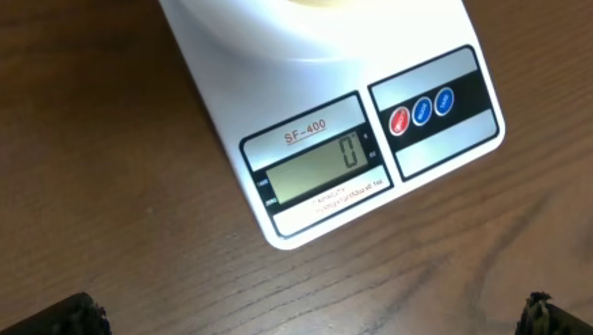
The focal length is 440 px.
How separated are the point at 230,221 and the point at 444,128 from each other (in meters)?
0.13

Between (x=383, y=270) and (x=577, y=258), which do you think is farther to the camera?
(x=577, y=258)

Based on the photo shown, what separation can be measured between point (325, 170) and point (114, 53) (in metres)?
0.12

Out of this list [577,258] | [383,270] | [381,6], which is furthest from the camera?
[577,258]

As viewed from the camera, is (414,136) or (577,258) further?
(577,258)

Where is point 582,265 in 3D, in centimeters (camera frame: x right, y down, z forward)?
(18.4, 6.3, 27.1)

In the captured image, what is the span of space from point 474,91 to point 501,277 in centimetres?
11.4

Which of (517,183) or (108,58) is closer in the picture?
(108,58)

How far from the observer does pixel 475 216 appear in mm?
260

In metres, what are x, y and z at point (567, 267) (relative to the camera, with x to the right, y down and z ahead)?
(0.173, 0.064, 0.269)

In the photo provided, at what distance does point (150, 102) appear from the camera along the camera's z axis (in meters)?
0.23

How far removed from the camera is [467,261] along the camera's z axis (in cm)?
25.7

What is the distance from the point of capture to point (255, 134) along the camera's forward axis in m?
0.22

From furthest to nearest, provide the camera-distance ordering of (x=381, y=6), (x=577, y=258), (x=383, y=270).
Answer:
(x=577, y=258)
(x=383, y=270)
(x=381, y=6)

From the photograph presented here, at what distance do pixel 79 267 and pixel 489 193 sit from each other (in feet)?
0.76

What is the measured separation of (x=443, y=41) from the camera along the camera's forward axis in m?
0.24

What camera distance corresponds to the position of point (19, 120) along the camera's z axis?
0.721 ft

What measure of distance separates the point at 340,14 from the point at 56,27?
142 mm

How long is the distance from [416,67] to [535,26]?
0.10 m

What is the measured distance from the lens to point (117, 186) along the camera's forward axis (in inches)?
8.89

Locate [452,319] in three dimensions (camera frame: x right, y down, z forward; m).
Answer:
(0.092, 0.090, 0.254)

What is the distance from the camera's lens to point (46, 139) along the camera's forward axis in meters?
0.22

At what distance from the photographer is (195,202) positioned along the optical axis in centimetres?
23.2
